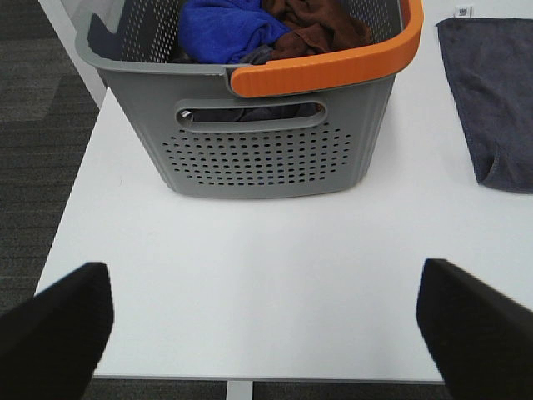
L/R offset from the gripper to the grey basket at x=266, y=141 ... Right 5 millimeters
TCP approach distance the grey basket at x=266, y=141 ... 236 millimeters
